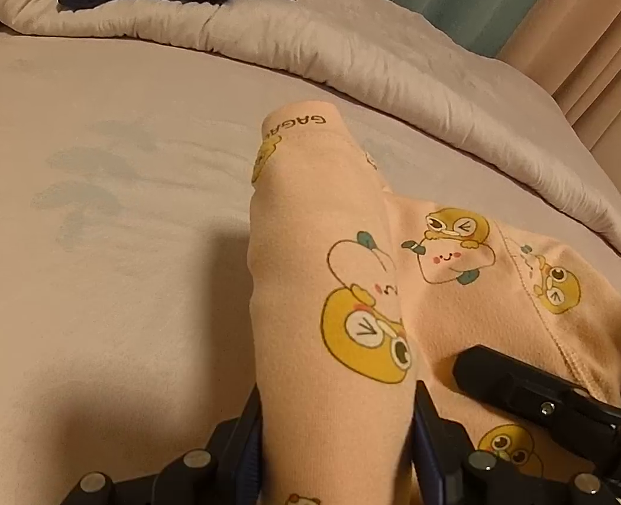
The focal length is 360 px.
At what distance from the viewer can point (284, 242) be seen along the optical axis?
10.6 cm

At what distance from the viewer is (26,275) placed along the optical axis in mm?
159

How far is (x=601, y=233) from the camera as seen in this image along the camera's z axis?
1.882 ft

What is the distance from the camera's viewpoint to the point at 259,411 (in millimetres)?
89

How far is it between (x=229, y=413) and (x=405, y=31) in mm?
820

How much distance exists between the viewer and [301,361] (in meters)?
0.086

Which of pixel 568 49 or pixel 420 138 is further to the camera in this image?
pixel 568 49

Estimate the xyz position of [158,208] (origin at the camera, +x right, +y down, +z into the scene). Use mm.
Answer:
(-97, -30, 222)

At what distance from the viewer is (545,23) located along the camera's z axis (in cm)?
91.0

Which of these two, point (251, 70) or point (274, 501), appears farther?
point (251, 70)

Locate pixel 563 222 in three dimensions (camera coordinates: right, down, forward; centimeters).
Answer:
(42.0, -6.6, 51.3)

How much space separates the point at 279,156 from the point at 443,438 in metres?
0.105

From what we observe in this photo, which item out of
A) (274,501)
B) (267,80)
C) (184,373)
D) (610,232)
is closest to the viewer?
(274,501)

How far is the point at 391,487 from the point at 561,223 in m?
0.587

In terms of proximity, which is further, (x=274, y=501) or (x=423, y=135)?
(x=423, y=135)

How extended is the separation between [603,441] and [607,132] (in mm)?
1624

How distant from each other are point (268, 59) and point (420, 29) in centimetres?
59.7

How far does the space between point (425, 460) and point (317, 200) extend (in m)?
0.080

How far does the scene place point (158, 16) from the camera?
13.31 inches

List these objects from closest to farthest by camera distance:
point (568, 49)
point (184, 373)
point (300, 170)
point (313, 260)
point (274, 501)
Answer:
point (274, 501) < point (313, 260) < point (300, 170) < point (184, 373) < point (568, 49)

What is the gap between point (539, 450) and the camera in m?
0.105

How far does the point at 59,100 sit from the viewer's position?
0.250m

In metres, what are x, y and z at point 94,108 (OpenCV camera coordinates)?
(-0.186, -0.130, 0.261)
